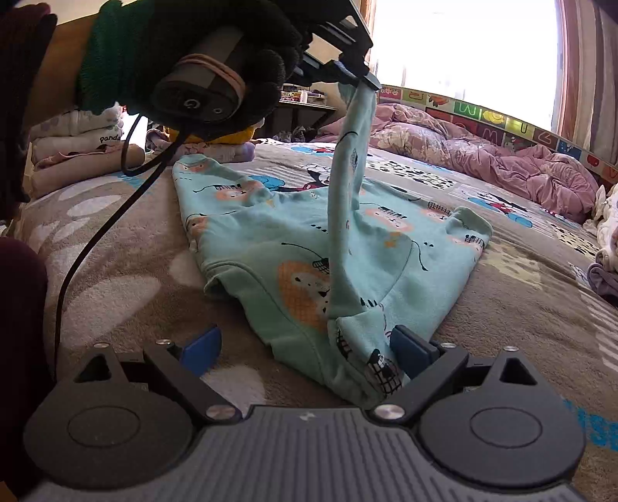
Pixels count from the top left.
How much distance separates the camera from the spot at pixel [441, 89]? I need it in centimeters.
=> 145.7 centimeters.
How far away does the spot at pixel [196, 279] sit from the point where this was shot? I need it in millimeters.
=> 199 millimeters.
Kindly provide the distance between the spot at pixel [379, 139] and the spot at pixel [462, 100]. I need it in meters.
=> 0.637 meters.
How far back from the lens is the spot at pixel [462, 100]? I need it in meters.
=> 1.328 meters.
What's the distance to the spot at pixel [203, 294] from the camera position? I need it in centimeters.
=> 18.7 centimeters.
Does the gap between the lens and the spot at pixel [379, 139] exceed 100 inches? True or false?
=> False.
